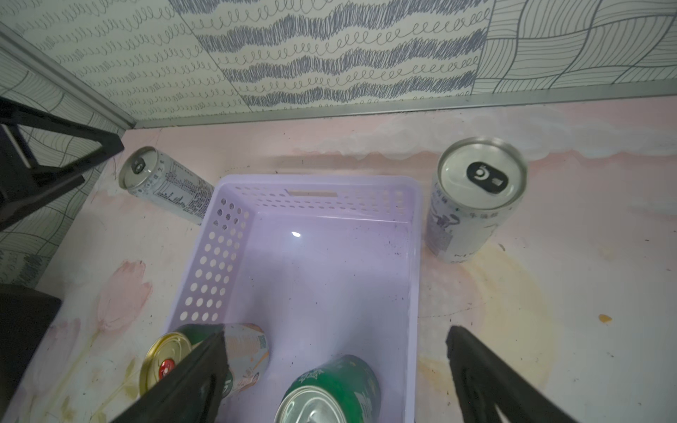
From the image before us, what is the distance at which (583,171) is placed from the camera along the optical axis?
271 millimetres

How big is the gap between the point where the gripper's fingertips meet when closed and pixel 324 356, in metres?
0.208

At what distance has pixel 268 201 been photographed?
13.09 inches

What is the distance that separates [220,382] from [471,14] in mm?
389

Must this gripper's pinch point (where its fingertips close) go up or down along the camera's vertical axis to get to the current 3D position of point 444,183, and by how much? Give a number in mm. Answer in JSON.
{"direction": "up", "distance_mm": 65}

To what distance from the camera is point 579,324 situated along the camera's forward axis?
22.2 centimetres

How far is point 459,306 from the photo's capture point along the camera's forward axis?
0.254m

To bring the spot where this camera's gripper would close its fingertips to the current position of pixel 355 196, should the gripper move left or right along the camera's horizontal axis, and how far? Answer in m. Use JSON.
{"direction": "right", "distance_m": 0.023}

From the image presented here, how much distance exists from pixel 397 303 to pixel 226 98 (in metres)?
0.480

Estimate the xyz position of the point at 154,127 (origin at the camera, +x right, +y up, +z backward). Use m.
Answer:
(-0.450, 0.184, -0.589)

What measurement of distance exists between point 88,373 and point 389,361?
1.467 ft

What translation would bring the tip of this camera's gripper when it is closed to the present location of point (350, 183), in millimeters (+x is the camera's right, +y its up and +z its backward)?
(16, 75, -160)

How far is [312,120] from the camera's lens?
42.5cm

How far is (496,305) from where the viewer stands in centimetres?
24.6

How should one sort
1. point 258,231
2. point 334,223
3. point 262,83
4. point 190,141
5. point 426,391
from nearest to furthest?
1. point 426,391
2. point 334,223
3. point 258,231
4. point 262,83
5. point 190,141

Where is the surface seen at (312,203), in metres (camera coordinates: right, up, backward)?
(-0.029, 0.005, -0.314)

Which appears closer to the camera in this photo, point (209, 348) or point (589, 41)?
point (209, 348)

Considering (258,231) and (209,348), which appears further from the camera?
(258,231)

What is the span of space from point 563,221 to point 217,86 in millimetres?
569

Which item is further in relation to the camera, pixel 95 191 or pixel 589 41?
pixel 95 191

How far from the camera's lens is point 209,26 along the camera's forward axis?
1.161 feet

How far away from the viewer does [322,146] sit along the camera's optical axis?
1.294 ft

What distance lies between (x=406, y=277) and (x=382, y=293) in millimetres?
32

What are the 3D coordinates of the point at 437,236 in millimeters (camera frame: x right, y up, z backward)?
(94, -25, -217)

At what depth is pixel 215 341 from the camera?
89 mm

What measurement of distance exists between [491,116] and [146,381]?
0.472 m

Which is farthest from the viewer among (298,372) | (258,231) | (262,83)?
(262,83)
